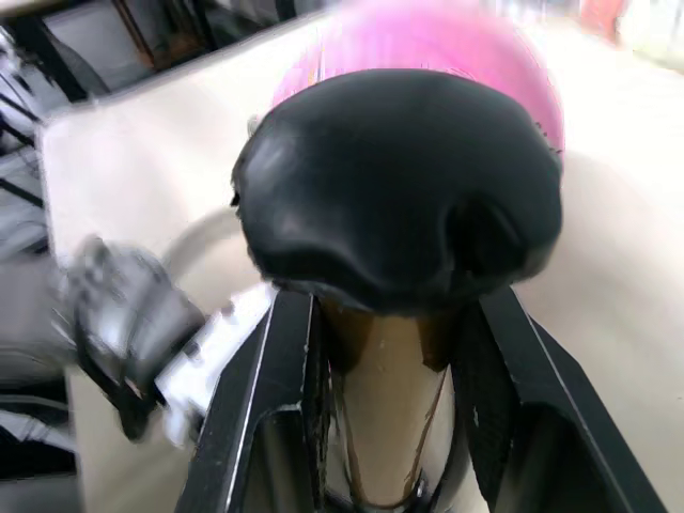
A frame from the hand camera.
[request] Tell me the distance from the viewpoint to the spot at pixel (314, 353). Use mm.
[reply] Maybe 66 millimetres.
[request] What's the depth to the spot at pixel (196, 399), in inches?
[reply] Roughly 6.6 inches from the viewpoint.
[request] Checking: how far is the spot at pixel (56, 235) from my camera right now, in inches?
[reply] The spot at pixel (56, 235) sits about 15.7 inches away.
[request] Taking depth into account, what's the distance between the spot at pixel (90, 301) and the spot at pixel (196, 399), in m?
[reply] About 0.073 metres.
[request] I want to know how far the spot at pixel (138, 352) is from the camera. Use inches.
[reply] 7.2 inches or so.
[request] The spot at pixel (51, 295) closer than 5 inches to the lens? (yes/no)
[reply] no
